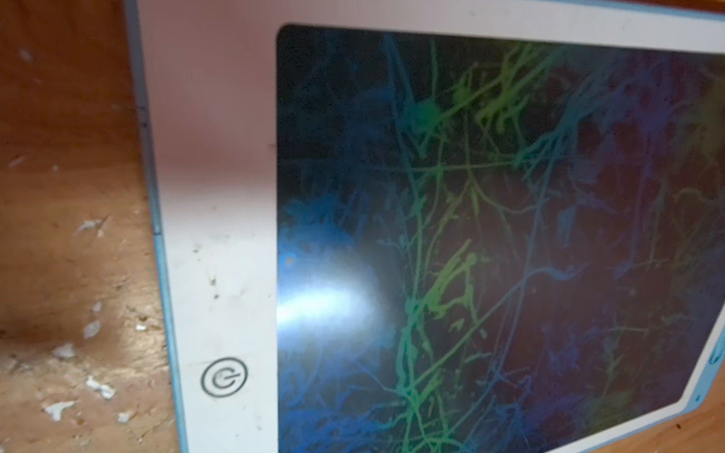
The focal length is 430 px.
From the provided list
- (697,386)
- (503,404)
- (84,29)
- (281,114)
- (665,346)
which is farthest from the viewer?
(697,386)

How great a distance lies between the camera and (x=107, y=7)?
83mm

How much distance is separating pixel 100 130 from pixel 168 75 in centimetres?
1.8

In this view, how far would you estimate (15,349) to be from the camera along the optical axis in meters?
0.094

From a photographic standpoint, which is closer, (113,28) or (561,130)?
(113,28)

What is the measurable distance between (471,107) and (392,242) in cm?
4.2

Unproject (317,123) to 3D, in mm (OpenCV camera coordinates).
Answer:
(-11, -24, 107)

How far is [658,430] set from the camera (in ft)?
0.878

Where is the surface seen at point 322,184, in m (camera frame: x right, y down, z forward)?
(-0.011, -0.010, 0.113)

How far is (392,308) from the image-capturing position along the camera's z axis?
0.453ft

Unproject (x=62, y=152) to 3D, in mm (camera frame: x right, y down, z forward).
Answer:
(-62, -14, 86)

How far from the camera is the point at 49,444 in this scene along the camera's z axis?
105 mm

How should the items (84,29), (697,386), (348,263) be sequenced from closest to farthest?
(84,29)
(348,263)
(697,386)

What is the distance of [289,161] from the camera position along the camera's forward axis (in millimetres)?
107

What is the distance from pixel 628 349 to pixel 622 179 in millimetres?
89

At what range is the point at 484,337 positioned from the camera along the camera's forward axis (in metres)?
0.163

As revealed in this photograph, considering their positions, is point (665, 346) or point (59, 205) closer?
point (59, 205)

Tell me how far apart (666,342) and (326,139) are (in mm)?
208

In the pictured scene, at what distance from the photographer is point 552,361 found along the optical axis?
0.613 ft

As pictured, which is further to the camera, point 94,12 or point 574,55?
point 574,55

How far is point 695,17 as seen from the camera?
0.151 meters

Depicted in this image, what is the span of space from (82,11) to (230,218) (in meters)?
0.048
